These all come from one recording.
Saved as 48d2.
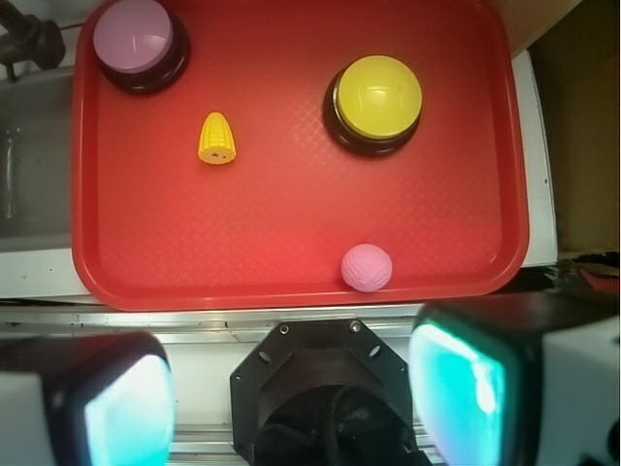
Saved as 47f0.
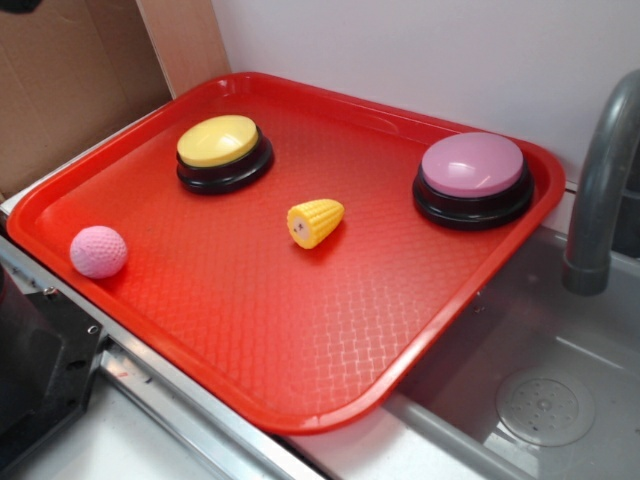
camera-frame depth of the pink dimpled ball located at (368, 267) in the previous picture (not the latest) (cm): 25.4
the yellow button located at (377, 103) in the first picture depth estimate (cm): 25.2
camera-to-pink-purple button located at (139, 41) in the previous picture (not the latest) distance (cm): 25.7
